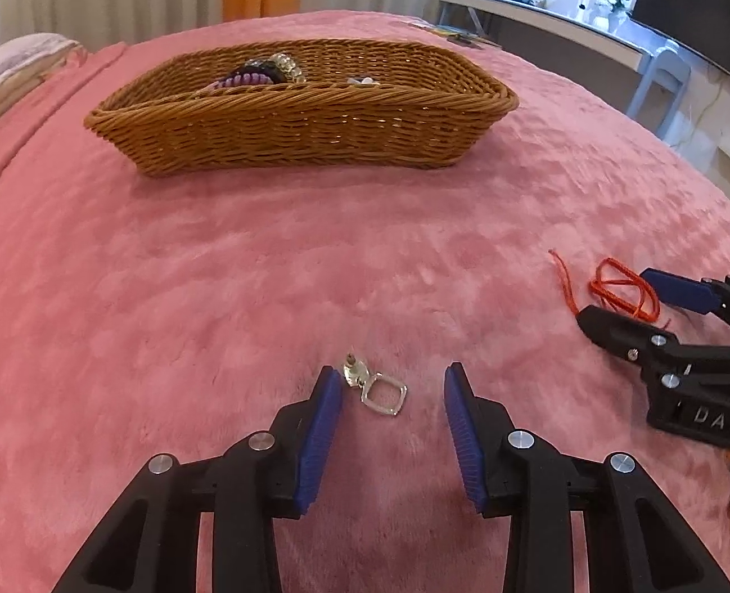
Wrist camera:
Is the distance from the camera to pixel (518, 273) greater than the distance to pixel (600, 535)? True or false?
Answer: True.
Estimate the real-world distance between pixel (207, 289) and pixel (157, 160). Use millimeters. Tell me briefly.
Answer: As the crow flies, pixel (207, 289) to pixel (157, 160) is 120 mm.
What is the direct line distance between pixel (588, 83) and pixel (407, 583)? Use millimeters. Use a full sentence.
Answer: A string stretched from pixel (588, 83) to pixel (407, 583) would measure 1932 mm.
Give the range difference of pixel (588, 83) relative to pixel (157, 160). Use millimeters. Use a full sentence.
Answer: Along the optical axis, pixel (588, 83) lies beyond pixel (157, 160) by 1014 mm.
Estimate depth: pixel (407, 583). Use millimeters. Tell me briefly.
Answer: Along the camera's viewing axis, pixel (407, 583) is 79 mm out.
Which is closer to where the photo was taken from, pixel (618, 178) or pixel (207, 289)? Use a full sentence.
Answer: In the depth comparison of pixel (618, 178) and pixel (207, 289), the closer one is pixel (207, 289).
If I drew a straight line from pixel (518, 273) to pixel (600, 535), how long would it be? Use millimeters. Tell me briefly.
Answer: The Euclidean distance from pixel (518, 273) to pixel (600, 535) measures 136 mm.
